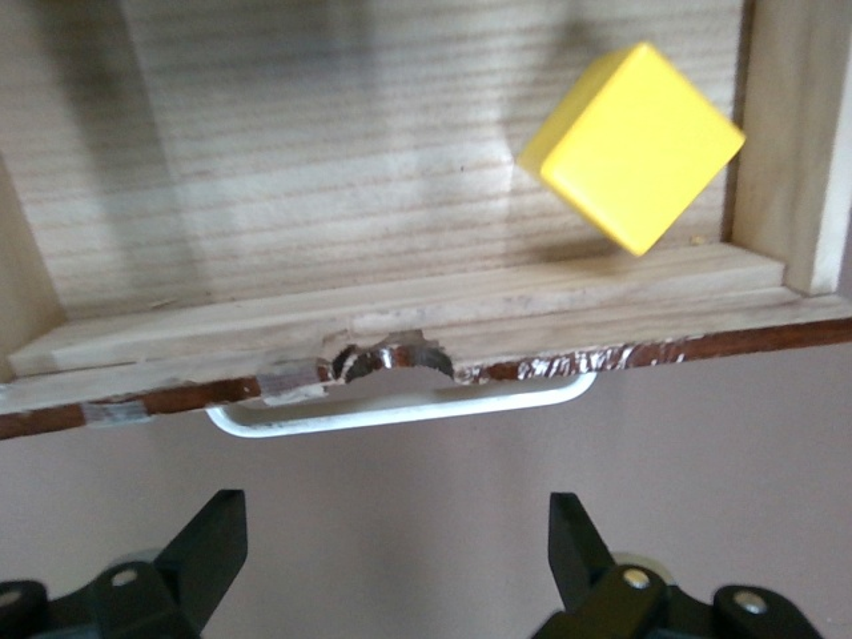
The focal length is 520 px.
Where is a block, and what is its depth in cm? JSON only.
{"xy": [633, 148], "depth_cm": 16.7}
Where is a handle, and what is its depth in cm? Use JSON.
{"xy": [401, 412], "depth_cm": 22.1}
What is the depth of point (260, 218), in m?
0.22
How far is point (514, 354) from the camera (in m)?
0.17
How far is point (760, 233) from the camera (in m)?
0.21
